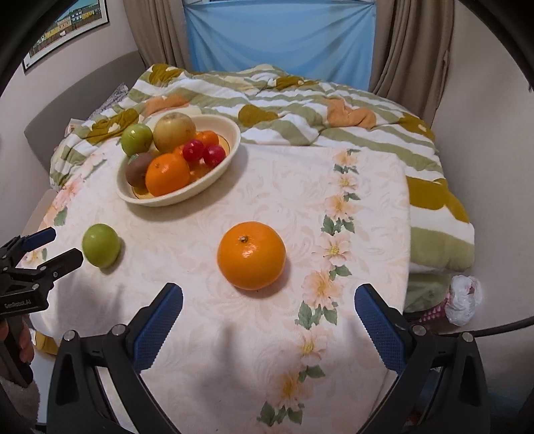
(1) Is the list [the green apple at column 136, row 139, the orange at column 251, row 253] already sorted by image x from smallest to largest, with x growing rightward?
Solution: yes
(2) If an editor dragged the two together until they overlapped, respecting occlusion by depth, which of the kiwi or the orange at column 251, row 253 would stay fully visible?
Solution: the orange
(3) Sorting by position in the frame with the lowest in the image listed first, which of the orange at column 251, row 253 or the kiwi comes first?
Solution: the orange
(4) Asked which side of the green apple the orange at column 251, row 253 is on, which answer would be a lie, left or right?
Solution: left
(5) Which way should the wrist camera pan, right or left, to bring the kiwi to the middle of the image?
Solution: left
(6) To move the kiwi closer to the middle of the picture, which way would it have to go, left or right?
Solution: right
